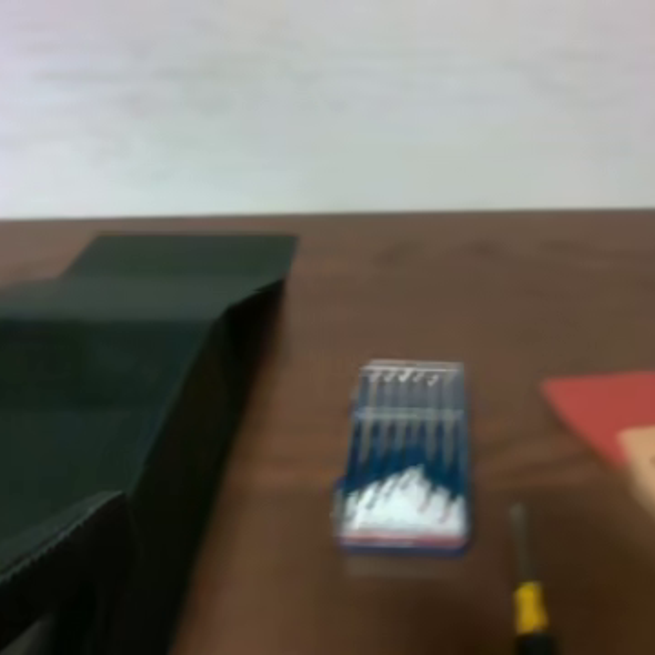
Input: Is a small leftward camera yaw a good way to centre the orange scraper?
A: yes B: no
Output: B: no
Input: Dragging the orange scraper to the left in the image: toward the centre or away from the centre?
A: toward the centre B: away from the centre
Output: A: toward the centre
